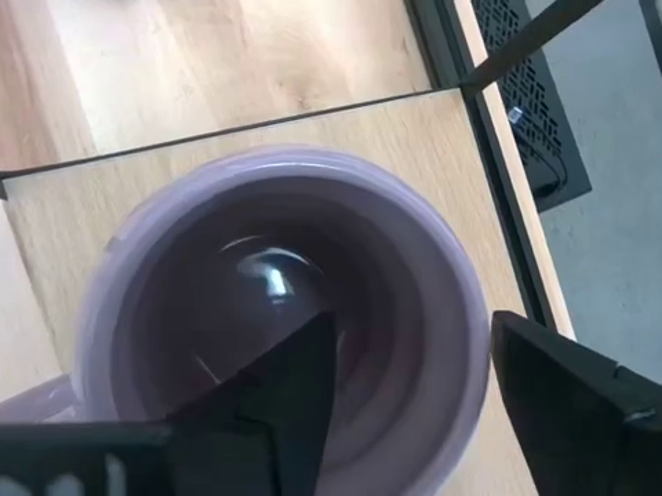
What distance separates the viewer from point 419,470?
0.095 meters

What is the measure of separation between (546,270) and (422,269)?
0.193 meters

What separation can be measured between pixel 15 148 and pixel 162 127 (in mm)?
63

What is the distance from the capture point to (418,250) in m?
0.105

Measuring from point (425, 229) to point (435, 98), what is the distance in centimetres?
13.8

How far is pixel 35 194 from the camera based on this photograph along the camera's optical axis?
0.175m

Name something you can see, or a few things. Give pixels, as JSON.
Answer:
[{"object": "lilac mug", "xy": [275, 277]}]

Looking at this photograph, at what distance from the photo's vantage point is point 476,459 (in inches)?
8.00

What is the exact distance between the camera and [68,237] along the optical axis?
6.94 inches

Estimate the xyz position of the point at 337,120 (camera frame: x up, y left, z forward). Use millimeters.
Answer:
(57, -3, 203)

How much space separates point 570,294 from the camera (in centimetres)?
123.2

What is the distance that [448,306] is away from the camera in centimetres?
10.3

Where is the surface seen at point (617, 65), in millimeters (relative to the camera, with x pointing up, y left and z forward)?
(586, -916, 1348)

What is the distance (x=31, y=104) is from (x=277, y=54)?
0.119 metres

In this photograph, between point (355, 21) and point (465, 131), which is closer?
point (465, 131)

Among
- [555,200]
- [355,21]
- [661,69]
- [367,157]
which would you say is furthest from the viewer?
[661,69]

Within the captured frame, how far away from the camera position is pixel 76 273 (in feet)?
0.577

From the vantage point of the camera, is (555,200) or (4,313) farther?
(555,200)
